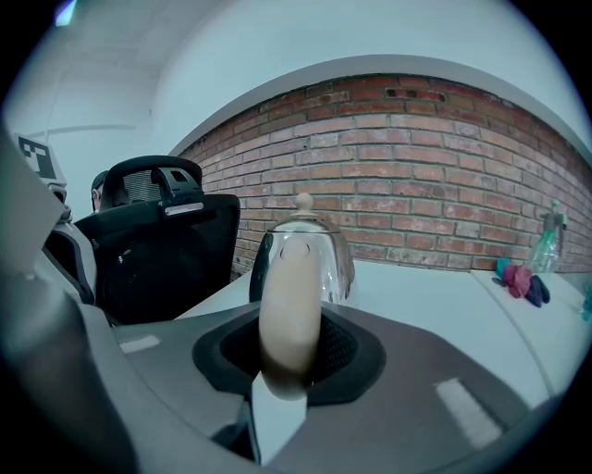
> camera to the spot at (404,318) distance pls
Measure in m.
The camera is 0.232 m from the spot at (404,318).
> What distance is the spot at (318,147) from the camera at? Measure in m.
That's 0.488 m.
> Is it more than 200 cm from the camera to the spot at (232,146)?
nope
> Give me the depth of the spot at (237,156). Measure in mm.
Roughly 683 mm.
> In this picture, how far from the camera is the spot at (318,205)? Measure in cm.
54.4 cm from the camera.
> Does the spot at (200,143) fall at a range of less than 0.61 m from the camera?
nope
